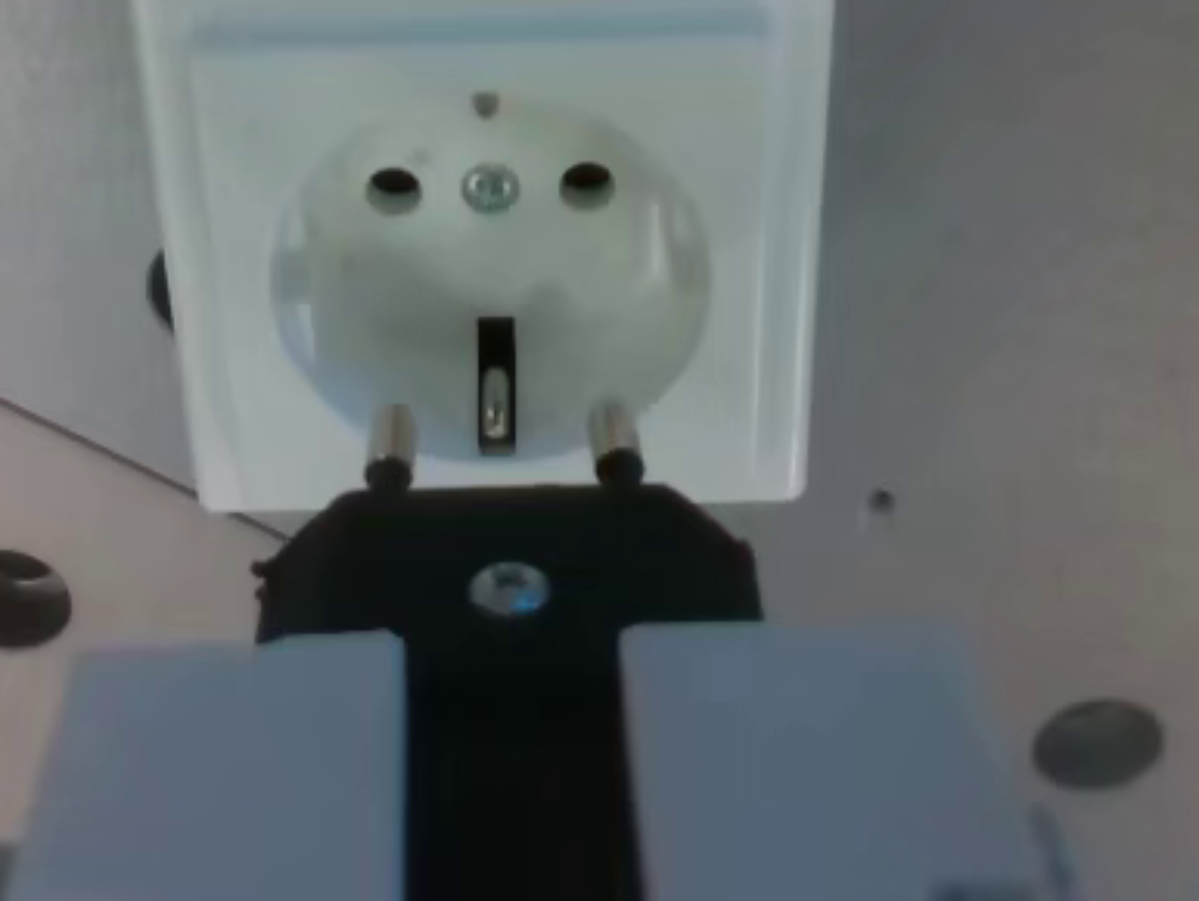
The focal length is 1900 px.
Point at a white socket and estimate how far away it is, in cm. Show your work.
Position in the image: (483, 32)
Edge pixels: (153, 145), (821, 131)
Size in pixels = sqrt((821 - 153)^2 + (145 - 131)^2) = 668 px
True size ≈ 5.8 cm
Distance = focal length * true size / size in pixels = 1900 * 5.8 / 668 = 16.5 cm
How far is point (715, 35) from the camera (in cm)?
15.8
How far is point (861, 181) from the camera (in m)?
0.22
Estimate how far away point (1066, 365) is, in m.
0.23
